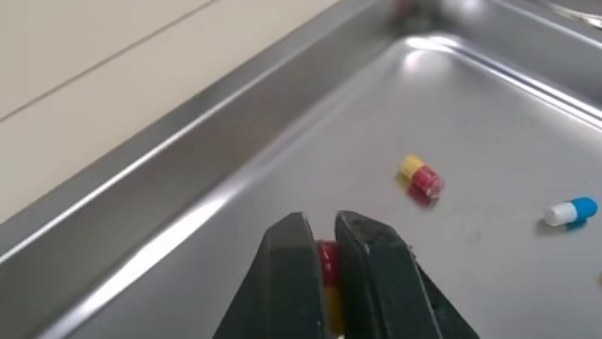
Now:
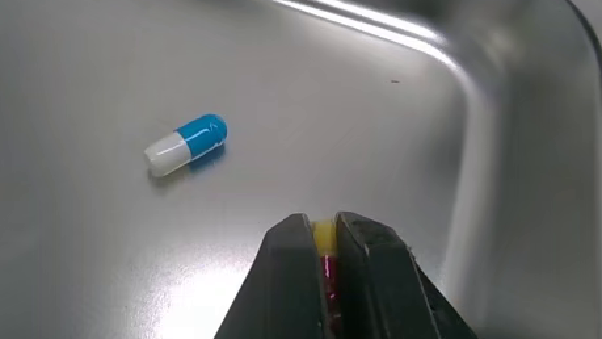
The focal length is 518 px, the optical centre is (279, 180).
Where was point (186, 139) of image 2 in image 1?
[576, 207]
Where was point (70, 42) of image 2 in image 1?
[490, 135]
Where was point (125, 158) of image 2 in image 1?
[530, 209]
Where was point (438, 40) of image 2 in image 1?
out of view
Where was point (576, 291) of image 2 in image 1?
out of view
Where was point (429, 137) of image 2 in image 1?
out of view
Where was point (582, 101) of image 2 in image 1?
out of view
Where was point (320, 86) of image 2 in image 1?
out of view
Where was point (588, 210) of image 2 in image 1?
out of view
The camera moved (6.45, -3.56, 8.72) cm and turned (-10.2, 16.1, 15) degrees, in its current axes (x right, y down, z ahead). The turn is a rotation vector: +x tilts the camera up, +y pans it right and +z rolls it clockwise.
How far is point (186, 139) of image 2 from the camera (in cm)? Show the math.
Same point in image 1: (576, 207)
Lens distortion: small
Without the rotation = (576, 207) rotated by (10.2, -16.1, -15) degrees = (396, 64)
Parallax in x = 396 - 186 = 210 px
Pixels from centre = 396 - 279 = 117 px
Depth = (focal length * move right - pixels from centre * move ahead) / parallax = (518 * 6.45 - 117 * 8.72) / 210 = (3341.1 - 1020.24) / 210 = 2320.86 / 210 = 11.1 cm
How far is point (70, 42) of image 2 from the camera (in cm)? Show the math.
Same point in image 1: (490, 135)
Lens distortion: small
Without the rotation = (490, 135) rotated by (10.2, -16.1, -15) degrees = (310, 13)
Parallax in x = 310 - 70 = 240 px
Pixels from centre = 310 - 279 = 31 px
Depth = (focal length * move right - pixels from centre * move ahead) / parallax = (518 * 6.45 - 31 * 8.72) / 240 = (3341.1 - 270.32) / 240 = 3070.78 / 240 = 12.8 cm
